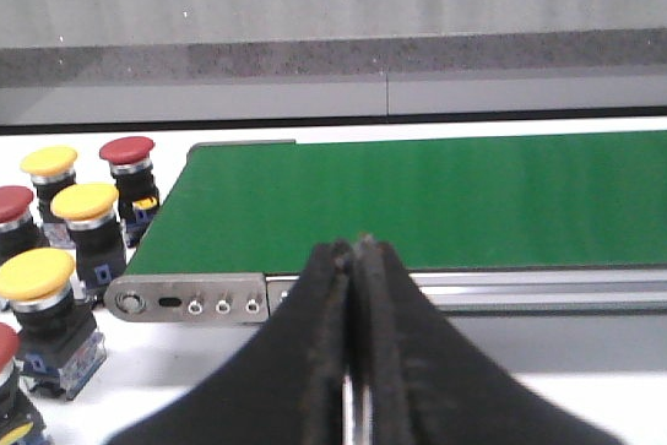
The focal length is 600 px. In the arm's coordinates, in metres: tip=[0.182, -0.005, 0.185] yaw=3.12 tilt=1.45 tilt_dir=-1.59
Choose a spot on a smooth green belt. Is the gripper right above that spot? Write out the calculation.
Smooth green belt: at (472, 196)
Where the gripper would land: below the picture
Gap right in the picture ≈ 0.077 m
Gap up in the picture ≈ 0.225 m
Picture right, in the arm's axes = (cos(yaw), sin(yaw)) = (cos(3.12), sin(3.12)) = (-1.000, 0.022)
Picture up, in the arm's axes = (-sin(yaw), cos(yaw)) = (-0.022, -1.000)
Move = gap right × picture right + gap up × picture up = 0.077 × (-1.000, 0.022) + 0.225 × (-0.022, -1.000) = (-0.082, -0.223) m
New position = tip + move = (0.182, -0.005) + (-0.082, -0.223) = (0.100, -0.228) m
Length of the move = √((-0.082)² + (-0.223)²) = 0.238 m
Lined up (within 0.02 m)? 0.238 ≥ 0.02, so no
